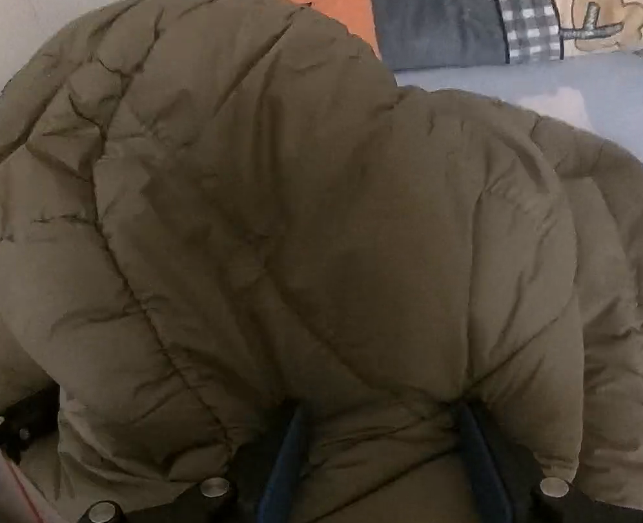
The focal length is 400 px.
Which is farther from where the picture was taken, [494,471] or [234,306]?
[234,306]

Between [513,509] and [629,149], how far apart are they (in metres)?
0.28

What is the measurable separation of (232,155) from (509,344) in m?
0.10

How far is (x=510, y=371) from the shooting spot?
0.09 m

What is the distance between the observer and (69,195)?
0.375ft

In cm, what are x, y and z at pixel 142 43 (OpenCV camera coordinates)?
(-7.2, -8.6, 12.8)

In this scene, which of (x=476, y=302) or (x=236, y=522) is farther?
(x=476, y=302)

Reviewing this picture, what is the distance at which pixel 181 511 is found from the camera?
0.202 ft

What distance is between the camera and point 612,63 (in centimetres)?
28.5

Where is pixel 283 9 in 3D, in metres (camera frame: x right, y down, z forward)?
(-0.019, -0.099, 0.134)

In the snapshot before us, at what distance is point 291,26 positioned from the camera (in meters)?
0.13

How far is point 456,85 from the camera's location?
313mm

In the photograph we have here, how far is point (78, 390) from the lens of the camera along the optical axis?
9.6 cm

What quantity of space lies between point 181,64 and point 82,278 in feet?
0.26

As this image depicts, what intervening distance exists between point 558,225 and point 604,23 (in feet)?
1.06

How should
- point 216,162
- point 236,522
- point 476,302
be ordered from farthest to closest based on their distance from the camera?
point 216,162, point 476,302, point 236,522

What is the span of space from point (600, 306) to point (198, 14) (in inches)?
7.06

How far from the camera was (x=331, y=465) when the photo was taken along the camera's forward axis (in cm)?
9.1

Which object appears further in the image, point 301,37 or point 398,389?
point 301,37

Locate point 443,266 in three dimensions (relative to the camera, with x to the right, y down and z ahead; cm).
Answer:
(3.0, 0.1, 9.6)

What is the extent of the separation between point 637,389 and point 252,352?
0.365 feet

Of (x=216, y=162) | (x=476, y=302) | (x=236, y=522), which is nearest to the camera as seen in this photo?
(x=236, y=522)

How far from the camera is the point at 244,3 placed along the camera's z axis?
0.13m
